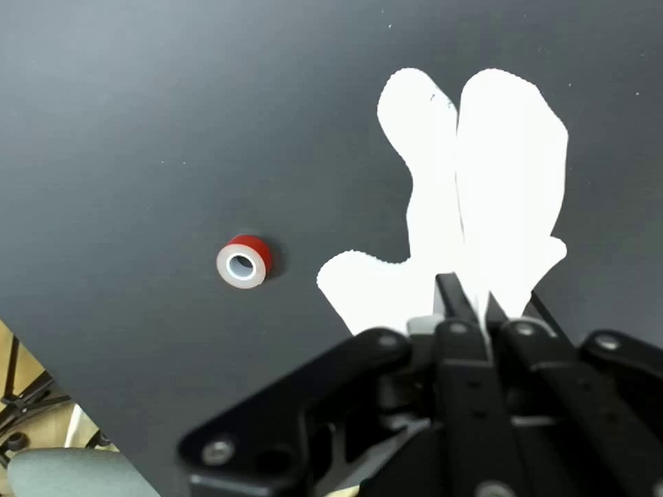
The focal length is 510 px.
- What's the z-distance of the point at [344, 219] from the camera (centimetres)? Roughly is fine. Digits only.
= 52
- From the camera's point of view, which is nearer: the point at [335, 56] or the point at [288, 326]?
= point at [335, 56]
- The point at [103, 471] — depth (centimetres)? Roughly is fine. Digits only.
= 132
